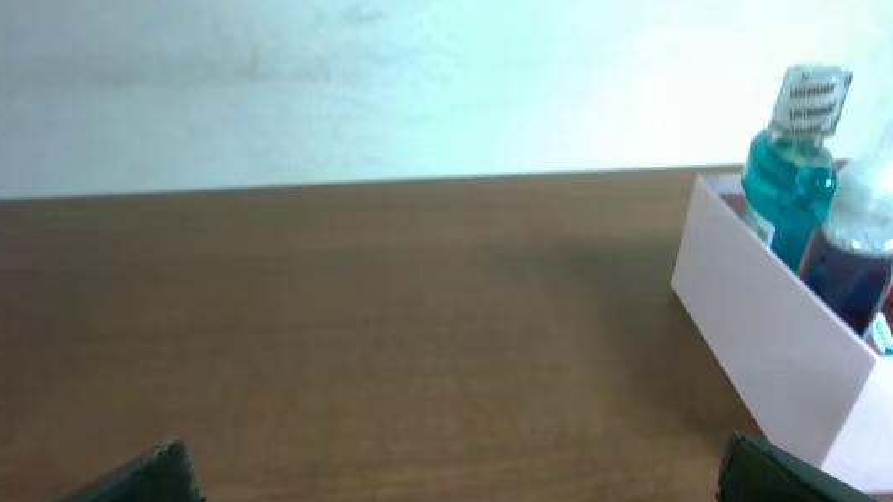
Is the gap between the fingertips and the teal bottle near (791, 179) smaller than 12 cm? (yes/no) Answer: no
